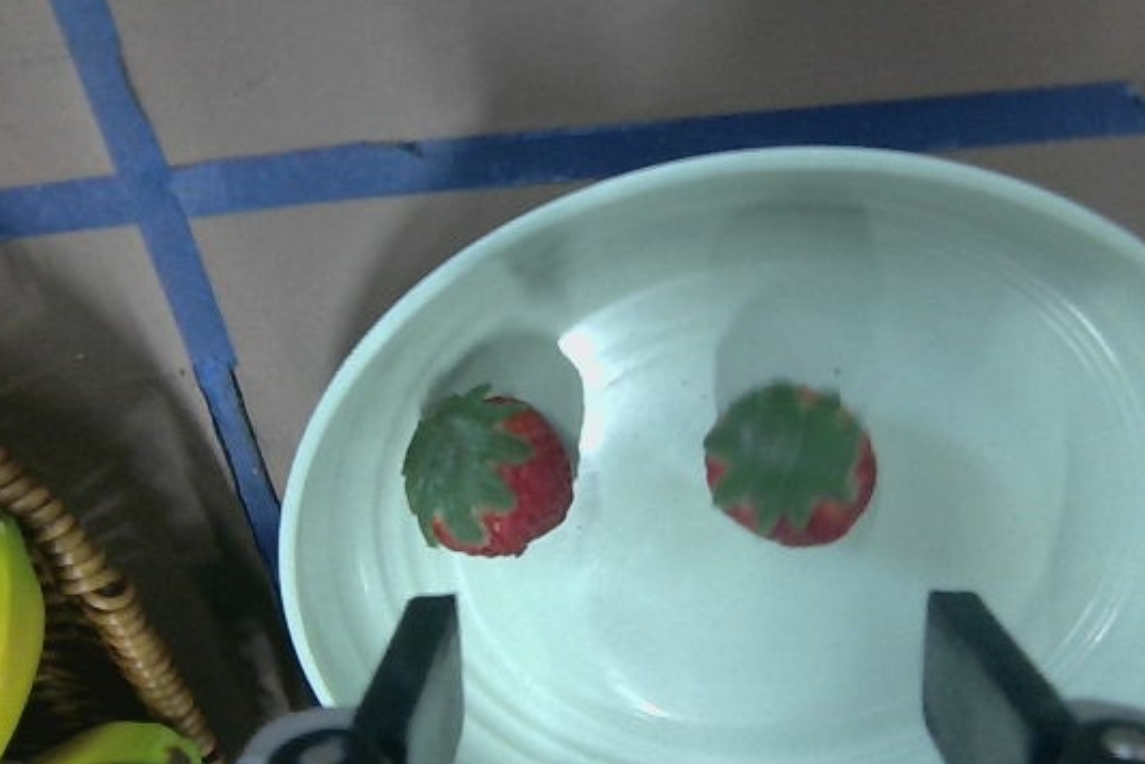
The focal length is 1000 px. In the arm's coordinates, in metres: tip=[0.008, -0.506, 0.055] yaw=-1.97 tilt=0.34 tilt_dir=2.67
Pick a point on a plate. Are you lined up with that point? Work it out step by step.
Plate: at (697, 730)
Where the gripper would land: (689, 446)
Gap right in the image ≈ 0.004 m
Gap up in the image ≈ -0.086 m
Image right, in the arm's axes = (cos(yaw), sin(yaw)) = (cos(-1.97), sin(-1.97)) = (-0.389, -0.921)
Image up, in the arm's axes = (-sin(yaw), cos(yaw)) = (0.921, -0.389)
Move = gap right · image right + gap up · image up = 0.004 · (-0.389, -0.921) + (-0.086) · (0.921, -0.389) = (-0.081, 0.030) m
Target = tip + move = (0.008, -0.506) + (-0.081, 0.030) = (-0.073, -0.476) m
Length of the move = √((-0.081)² + 0.030²) = 0.086 m
Lined up (within 0.02 m)? 0.086 ≥ 0.02, so no
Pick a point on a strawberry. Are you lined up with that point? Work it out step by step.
Strawberry: at (487, 468)
Where the gripper would land: (689, 446)
Gap right in the image ≈ -0.037 m
Gap up in the image ≈ 0.010 m, after correcting for the viewing angle (in raw pixels, the point is below the landing spot)
Image right, in the arm's axes = (cos(yaw), sin(yaw)) = (cos(-1.97), sin(-1.97)) = (-0.389, -0.921)
Image up, in the arm's axes = (-sin(yaw), cos(yaw)) = (0.921, -0.389)
Move = gap right · image right + gap up · image up = -0.037 · (-0.389, -0.921) + 0.010 · (0.921, -0.389) = (0.024, 0.030) m
Target = tip + move = (0.008, -0.506) + (0.024, 0.030) = (0.032, -0.476) m
Length of the move = √(0.024² + 0.030²) = 0.038 m
Lined up (within 0.02 m)? 0.038 ≥ 0.02, so no
